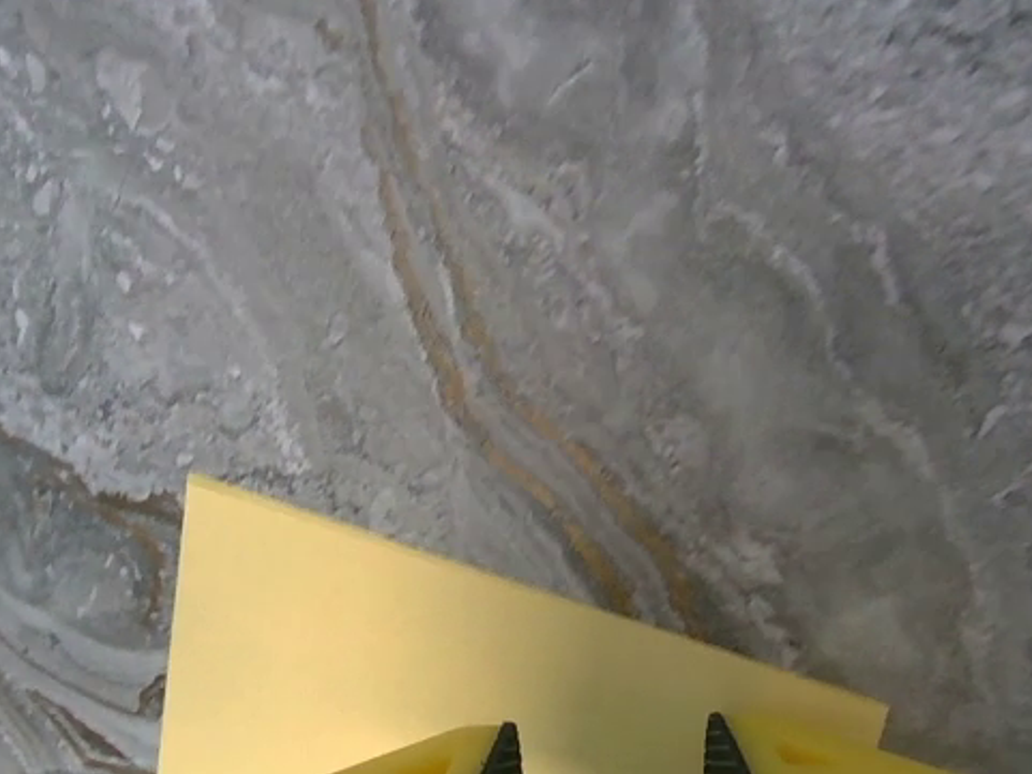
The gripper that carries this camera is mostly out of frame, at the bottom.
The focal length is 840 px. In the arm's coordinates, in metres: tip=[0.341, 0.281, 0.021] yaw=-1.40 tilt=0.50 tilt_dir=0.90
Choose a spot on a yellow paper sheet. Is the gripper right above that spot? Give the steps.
Yellow paper sheet: pixel (331, 644)
Spot straight below the gripper: (629, 735)
Offset right in the image ≈ -0.041 m
Offset up in the image ≈ 0.008 m
Image right, in the arm's axes = (cos(yaw), sin(yaw)) = (cos(-1.40), sin(-1.40)) = (0.170, -0.985)
Image up, in the arm's axes = (-sin(yaw), cos(yaw)) = (0.985, 0.170)
Move = offset right × image right + offset up × image up = -0.041 × (0.170, -0.985) + 0.008 × (0.985, 0.170) = (0.001, 0.042) m
Target = tip + move = (0.341, 0.281) + (0.001, 0.042) = (0.342, 0.323) m
Length of the move = √(0.001² + 0.042²) = 0.042 m
Lined up (within 0.02 m)? 0.042 ≥ 0.02, so no
